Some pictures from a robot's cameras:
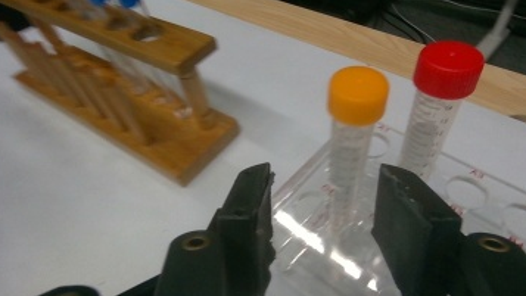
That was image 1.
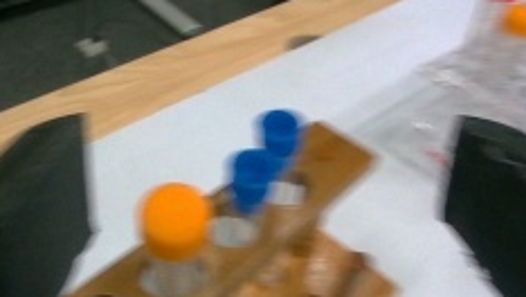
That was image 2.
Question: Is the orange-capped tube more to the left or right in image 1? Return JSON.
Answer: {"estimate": "right"}

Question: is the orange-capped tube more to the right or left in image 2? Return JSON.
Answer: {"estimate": "left"}

